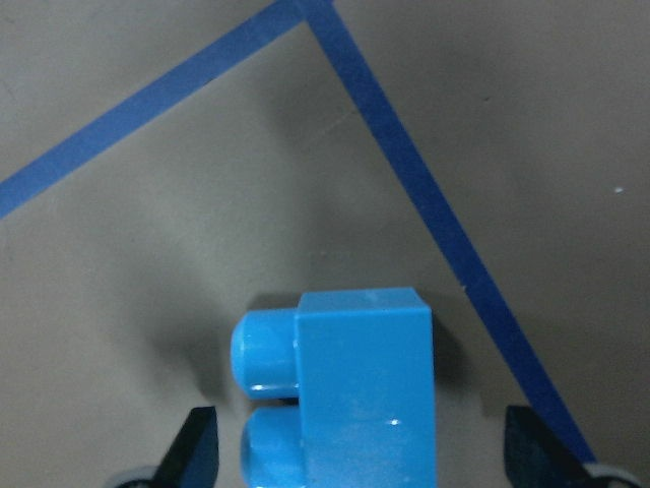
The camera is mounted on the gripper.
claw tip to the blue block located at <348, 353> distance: 43 millimetres
